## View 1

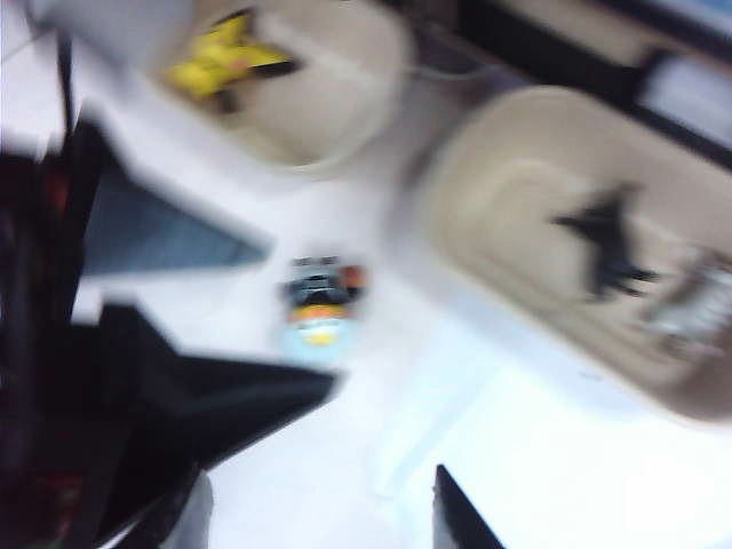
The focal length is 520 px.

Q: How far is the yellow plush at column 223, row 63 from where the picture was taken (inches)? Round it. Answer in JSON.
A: {"estimate_in": 14}
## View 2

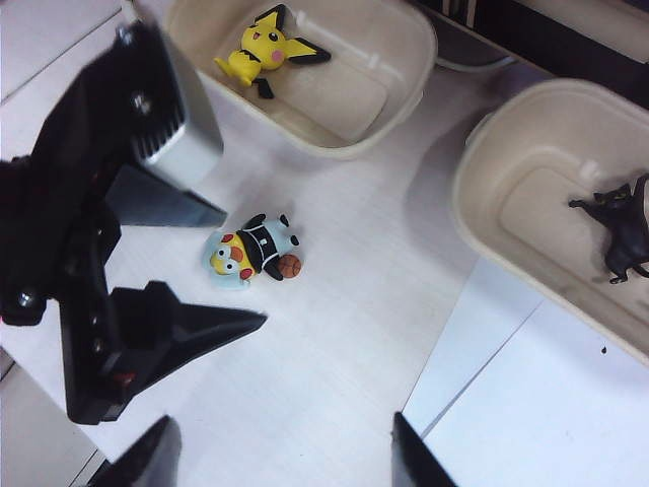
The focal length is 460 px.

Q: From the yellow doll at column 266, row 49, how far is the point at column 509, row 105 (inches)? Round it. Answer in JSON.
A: {"estimate_in": 7}
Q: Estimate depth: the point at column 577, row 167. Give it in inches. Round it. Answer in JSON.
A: {"estimate_in": 11}
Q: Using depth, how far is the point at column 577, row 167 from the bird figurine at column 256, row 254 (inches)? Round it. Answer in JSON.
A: {"estimate_in": 8}
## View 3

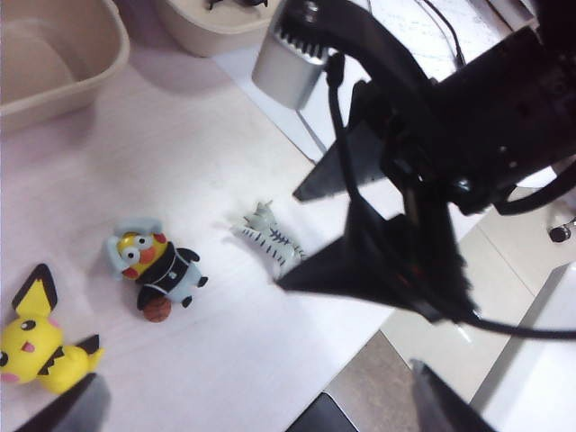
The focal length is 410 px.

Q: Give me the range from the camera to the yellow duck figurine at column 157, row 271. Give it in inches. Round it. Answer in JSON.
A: {"estimate_in": 9}
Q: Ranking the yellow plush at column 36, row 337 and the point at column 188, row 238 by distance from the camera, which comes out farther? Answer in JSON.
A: {"estimate": "point at column 188, row 238"}
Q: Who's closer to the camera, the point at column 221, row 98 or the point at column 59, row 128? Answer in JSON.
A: {"estimate": "point at column 59, row 128"}
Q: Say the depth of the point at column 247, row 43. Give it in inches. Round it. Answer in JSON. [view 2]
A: {"estimate_in": 14}
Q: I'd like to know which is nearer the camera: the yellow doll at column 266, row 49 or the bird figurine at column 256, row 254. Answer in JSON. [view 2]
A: {"estimate": "bird figurine"}
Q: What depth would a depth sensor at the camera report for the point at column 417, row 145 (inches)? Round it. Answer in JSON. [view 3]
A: {"estimate_in": 7}
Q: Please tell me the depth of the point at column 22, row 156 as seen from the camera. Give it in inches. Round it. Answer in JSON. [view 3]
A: {"estimate_in": 10}
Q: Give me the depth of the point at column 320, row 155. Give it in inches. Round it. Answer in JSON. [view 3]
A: {"estimate_in": 14}
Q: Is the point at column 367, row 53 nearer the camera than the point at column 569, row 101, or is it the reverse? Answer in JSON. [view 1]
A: {"estimate": "point at column 569, row 101"}
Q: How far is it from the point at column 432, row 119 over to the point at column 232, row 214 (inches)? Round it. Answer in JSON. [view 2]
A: {"estimate_in": 6}
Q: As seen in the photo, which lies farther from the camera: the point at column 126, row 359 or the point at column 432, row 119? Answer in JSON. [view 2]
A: {"estimate": "point at column 432, row 119"}
